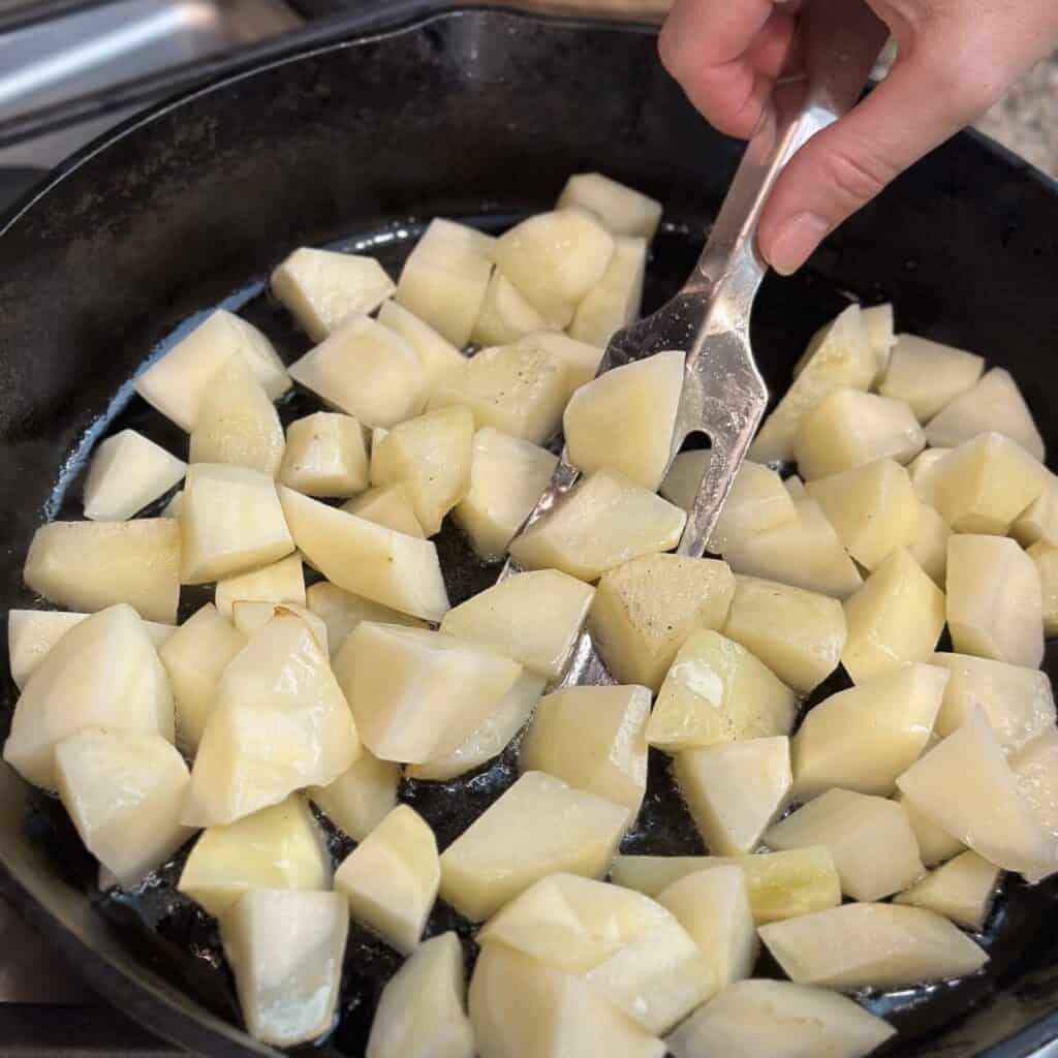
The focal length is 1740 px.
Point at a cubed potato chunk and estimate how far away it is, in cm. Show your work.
Position in the image: (872, 945)
Opposite edges: (761, 939), (986, 955)
Size in pixels = sqrt((986 - 761)**2 + (955 - 939)**2) = 226 px
Actual size ~ 4.0 cm
Depth = focal length * actual size / size in pixels = 1740 * 4.0 / 226 = 30.8 cm
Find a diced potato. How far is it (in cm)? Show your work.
Position in the image: (760, 872)
Opposite edges: (613, 868), (839, 884)
Size in pixels = sqrt((839 - 613)**2 + (884 - 868)**2) = 227 px
Actual size ~ 4.1 cm
Depth = focal length * actual size / size in pixels = 1740 * 4.1 / 227 = 31.4 cm
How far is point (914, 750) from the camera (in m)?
0.332
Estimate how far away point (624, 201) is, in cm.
43.2
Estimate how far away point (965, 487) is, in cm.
37.3
